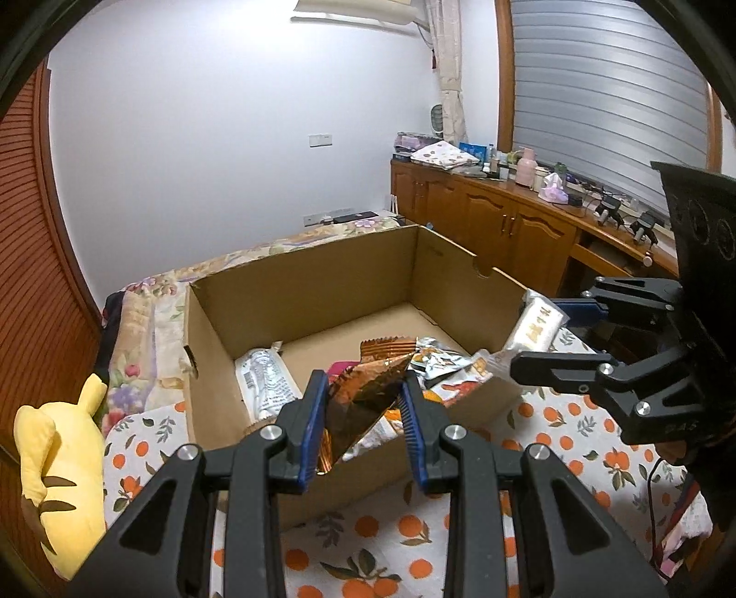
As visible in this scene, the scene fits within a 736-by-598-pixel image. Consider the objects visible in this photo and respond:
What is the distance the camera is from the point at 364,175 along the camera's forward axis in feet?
6.781

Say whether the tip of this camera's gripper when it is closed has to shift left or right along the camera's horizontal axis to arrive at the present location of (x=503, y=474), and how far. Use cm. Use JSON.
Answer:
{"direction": "right", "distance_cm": 3.9}

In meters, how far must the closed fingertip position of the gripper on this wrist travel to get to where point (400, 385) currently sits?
0.022

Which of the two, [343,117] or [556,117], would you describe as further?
[343,117]

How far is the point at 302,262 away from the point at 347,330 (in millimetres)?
117

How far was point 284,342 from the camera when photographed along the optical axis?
14.21 inches

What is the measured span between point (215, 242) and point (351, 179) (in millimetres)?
1121

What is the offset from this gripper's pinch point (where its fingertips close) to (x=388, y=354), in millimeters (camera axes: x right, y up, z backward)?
(11, 12, -3)

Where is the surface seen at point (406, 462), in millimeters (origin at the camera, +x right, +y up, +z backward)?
(30, -116, -185)

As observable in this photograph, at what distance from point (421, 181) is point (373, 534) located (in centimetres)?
205.1

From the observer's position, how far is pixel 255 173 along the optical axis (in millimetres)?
1657

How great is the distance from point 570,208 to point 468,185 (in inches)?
24.73

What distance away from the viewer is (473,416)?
203 mm

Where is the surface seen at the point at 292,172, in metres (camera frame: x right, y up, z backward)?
(-0.517, 0.935, -1.791)

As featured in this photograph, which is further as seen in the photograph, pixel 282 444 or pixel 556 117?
pixel 556 117

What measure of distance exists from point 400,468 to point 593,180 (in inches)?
71.49

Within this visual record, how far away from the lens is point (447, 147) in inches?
67.18

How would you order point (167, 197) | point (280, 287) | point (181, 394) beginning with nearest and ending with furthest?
point (280, 287), point (181, 394), point (167, 197)

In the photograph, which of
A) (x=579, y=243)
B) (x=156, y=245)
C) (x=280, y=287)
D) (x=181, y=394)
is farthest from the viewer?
(x=156, y=245)

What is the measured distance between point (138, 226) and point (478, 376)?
206.8 cm

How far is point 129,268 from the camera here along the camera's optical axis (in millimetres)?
1469

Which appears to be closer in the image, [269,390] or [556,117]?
[269,390]

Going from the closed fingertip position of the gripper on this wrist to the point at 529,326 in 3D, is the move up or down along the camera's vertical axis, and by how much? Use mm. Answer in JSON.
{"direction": "up", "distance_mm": 24}

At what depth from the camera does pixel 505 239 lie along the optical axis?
4.641ft

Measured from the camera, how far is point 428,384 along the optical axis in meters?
0.290

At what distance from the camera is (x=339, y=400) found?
0.356 feet

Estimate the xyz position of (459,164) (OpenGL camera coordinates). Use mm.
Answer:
(595, 902, -1580)
